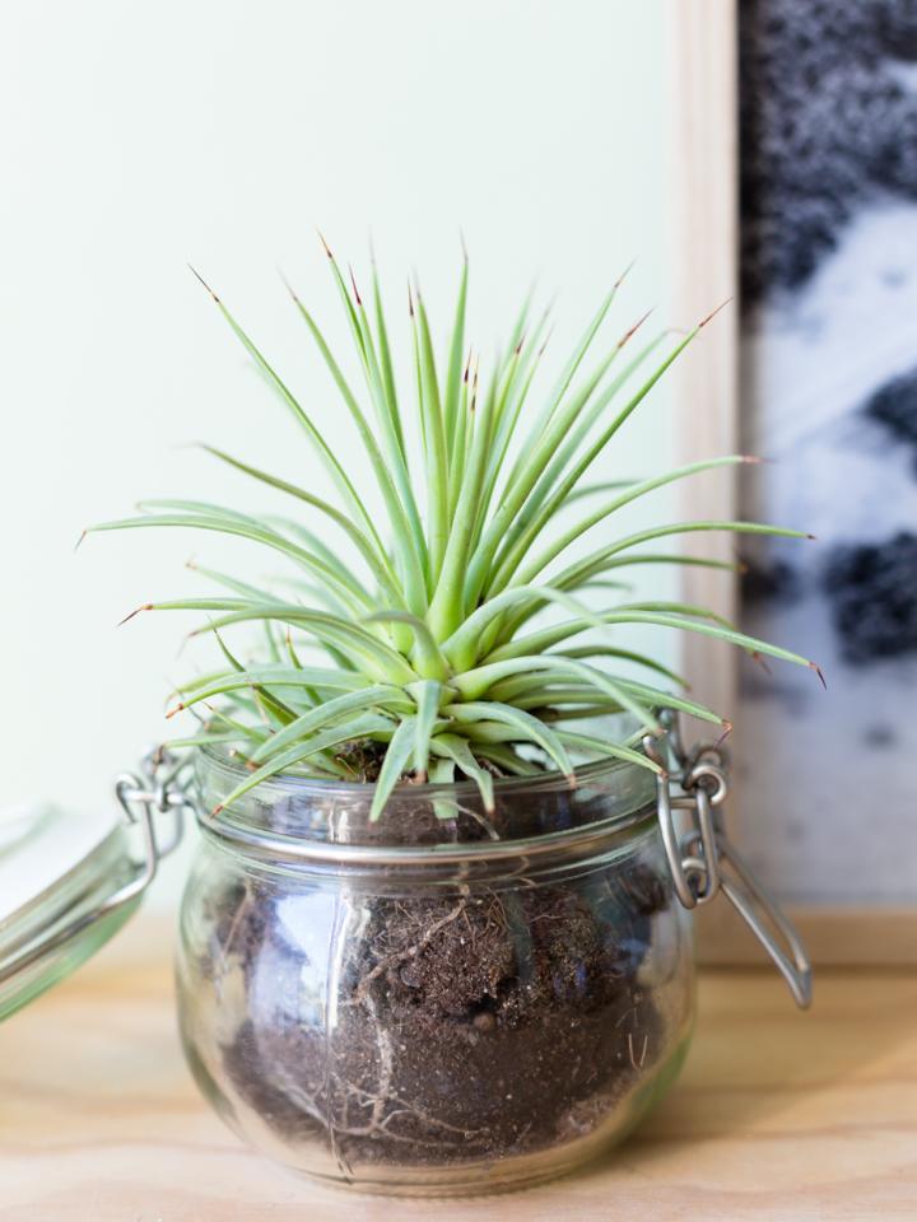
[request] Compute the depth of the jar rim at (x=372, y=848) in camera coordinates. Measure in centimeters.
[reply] 38.1 centimeters
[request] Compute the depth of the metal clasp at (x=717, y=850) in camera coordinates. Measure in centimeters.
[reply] 42.2 centimeters
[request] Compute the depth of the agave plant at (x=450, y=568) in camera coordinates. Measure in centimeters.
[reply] 38.8 centimeters
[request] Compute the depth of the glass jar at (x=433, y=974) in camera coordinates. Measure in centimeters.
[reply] 37.7 centimeters
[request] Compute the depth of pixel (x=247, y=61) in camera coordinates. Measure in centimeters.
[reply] 48.2 centimeters
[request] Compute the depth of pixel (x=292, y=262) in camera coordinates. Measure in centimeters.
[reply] 48.9 centimeters
